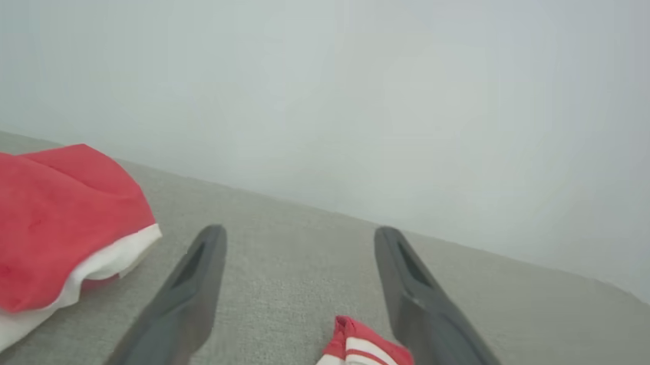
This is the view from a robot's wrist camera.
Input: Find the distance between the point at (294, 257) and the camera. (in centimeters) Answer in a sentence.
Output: The point at (294, 257) is at a depth of 31.9 centimeters.
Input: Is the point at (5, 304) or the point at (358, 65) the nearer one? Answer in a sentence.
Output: In the depth comparison of the point at (5, 304) and the point at (358, 65), the closer one is the point at (5, 304).
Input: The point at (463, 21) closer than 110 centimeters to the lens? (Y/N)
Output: Y.
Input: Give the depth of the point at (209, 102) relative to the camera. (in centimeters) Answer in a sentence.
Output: From where the picture was taken, the point at (209, 102) is about 53.0 centimeters away.
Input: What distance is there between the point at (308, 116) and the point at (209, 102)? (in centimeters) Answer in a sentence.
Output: Going straight from the point at (308, 116) to the point at (209, 102) covers 14.5 centimeters.
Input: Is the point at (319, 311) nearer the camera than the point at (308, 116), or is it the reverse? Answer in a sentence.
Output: In this photo, of the point at (319, 311) and the point at (308, 116), the one closer to the camera is the point at (319, 311).
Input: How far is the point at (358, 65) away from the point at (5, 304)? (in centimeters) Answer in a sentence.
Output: The Euclidean distance from the point at (358, 65) to the point at (5, 304) measures 49.9 centimeters.
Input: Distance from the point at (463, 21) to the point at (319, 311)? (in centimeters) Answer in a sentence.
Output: Measured point to point, the point at (319, 311) and the point at (463, 21) are 47.7 centimeters apart.
